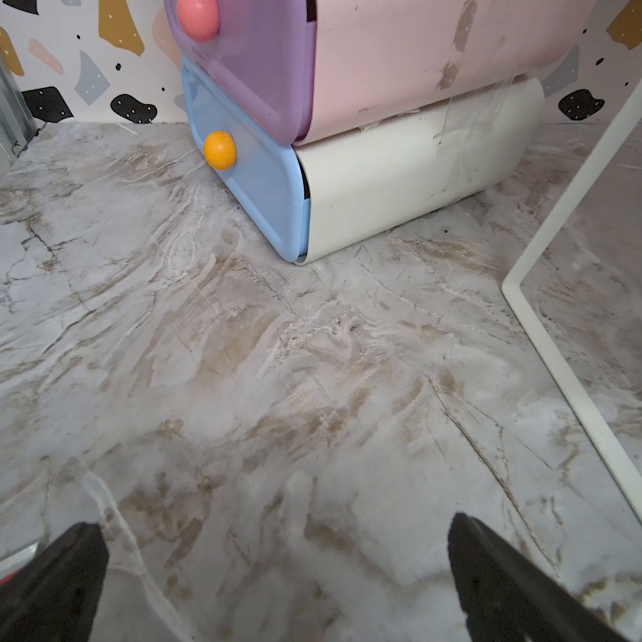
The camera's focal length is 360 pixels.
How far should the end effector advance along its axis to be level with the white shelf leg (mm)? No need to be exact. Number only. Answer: 70
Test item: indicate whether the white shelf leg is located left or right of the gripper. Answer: right
